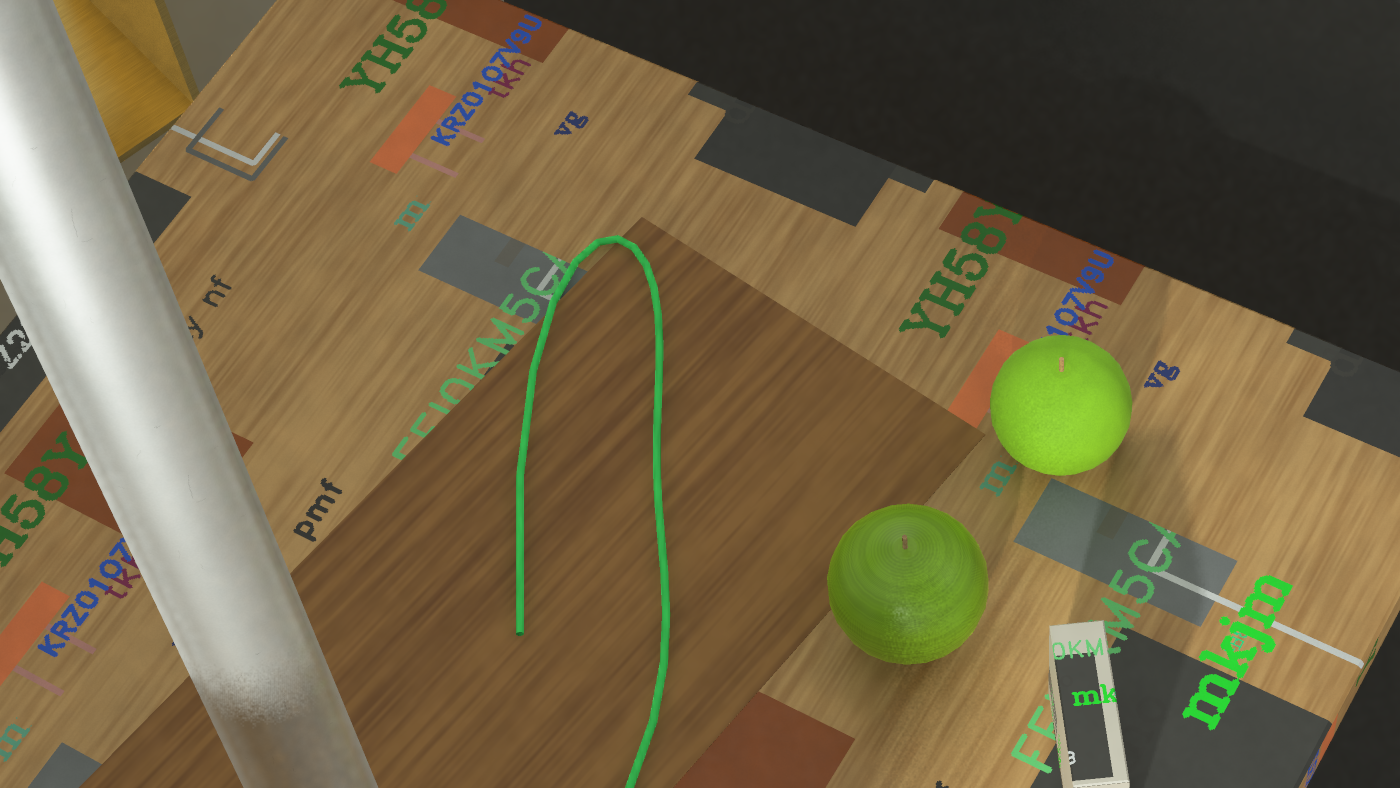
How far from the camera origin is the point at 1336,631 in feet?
4.798

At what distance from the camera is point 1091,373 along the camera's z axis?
1481 millimetres

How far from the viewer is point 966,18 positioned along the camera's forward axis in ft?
5.774

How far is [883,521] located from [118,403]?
51.1cm

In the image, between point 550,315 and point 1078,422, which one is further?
point 550,315

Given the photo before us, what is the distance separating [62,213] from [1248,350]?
780 millimetres

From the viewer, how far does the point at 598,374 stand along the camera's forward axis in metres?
1.586

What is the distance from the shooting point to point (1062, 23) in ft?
5.620

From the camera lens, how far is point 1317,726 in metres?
1.436

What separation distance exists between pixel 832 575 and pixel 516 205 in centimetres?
33.1

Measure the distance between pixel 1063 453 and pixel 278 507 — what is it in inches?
16.40

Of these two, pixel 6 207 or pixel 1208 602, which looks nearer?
pixel 6 207

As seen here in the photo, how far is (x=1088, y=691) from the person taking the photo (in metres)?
1.378

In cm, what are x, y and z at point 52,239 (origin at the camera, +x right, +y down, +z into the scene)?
(-21.3, -5.1, 96.4)

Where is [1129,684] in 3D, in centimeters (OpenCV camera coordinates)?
(21.4, 14.4, 145.7)

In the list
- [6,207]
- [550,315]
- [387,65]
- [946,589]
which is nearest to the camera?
[6,207]

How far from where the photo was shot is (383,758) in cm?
147.4

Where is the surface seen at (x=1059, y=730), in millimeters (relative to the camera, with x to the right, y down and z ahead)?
(173, 161, 1407)

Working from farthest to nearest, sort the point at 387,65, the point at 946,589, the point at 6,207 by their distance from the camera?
the point at 387,65
the point at 946,589
the point at 6,207

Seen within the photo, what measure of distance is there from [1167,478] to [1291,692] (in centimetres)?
13.6

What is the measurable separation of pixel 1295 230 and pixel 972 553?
42.2 centimetres

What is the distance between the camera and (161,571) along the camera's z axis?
3.623 feet
